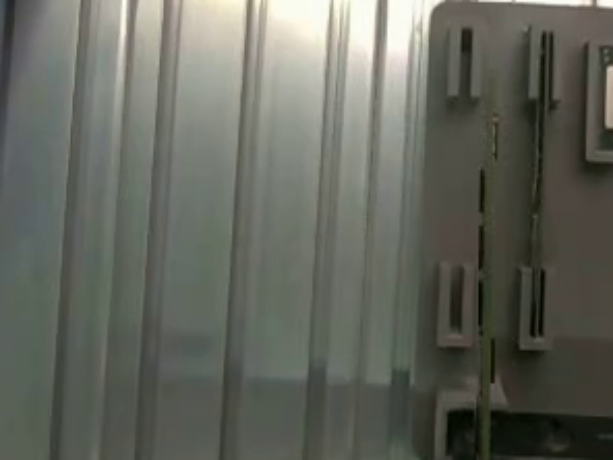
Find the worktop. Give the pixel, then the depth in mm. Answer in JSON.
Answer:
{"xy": [257, 102], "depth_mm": 395}

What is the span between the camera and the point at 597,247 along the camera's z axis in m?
0.366

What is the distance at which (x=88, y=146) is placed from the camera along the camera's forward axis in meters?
0.406

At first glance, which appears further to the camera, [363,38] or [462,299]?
[363,38]

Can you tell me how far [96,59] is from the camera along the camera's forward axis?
40.5 centimetres

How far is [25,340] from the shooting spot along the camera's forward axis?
41.1 centimetres

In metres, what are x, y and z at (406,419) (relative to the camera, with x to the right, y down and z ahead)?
(0.048, 0.089, 0.387)

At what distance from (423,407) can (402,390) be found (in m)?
0.013

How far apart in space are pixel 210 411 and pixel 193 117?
0.139 meters

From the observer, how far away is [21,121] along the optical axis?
41.0 centimetres

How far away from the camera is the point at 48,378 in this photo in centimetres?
41.0

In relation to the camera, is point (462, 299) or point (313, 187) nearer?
point (462, 299)

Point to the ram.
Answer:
(485, 309)

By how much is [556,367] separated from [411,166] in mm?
116

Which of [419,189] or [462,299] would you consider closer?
[462,299]

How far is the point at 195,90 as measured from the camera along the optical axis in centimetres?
39.9

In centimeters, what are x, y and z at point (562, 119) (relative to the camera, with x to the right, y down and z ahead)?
(11.9, -5.2, 36.7)

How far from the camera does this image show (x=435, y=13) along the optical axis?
37.8 cm

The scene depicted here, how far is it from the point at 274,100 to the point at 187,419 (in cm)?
15.6
